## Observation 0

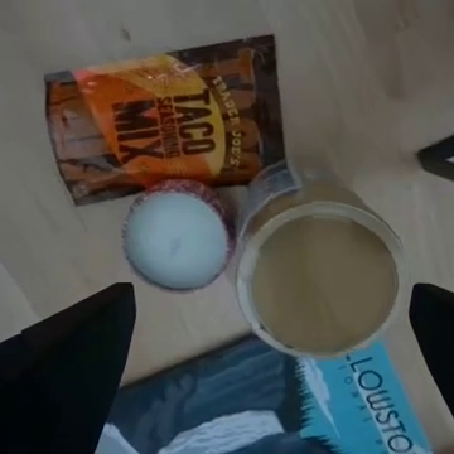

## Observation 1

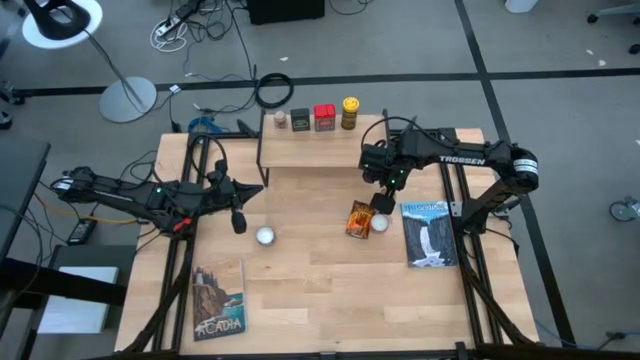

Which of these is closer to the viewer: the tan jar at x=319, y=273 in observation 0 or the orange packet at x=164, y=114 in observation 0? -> the tan jar
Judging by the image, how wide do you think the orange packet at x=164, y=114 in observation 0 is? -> roughly 2.6in
